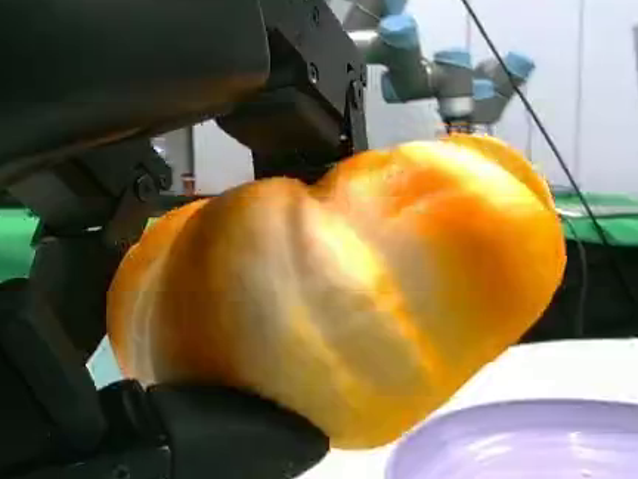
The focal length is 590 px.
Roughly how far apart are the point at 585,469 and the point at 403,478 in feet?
0.316

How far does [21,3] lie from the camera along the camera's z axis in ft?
0.187

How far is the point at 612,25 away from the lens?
2.025 meters

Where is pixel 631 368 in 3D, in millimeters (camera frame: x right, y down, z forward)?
(242, 101, 464)

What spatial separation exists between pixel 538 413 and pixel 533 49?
1976mm

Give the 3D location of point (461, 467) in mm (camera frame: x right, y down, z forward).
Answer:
(66, 106, 272)

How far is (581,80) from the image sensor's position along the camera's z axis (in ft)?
6.718

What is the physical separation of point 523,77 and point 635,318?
756 mm

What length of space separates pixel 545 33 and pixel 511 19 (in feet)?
0.412

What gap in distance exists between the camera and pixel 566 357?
49.8cm

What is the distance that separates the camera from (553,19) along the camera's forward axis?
2019 millimetres

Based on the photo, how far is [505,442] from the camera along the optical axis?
0.971 feet

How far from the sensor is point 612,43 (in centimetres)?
203.3

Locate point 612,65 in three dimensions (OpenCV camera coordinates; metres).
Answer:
(0.993, -0.592, 2.039)

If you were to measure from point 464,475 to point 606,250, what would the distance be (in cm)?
64.6

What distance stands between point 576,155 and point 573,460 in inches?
77.84

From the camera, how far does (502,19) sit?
2.012m

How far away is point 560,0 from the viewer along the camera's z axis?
2009 mm
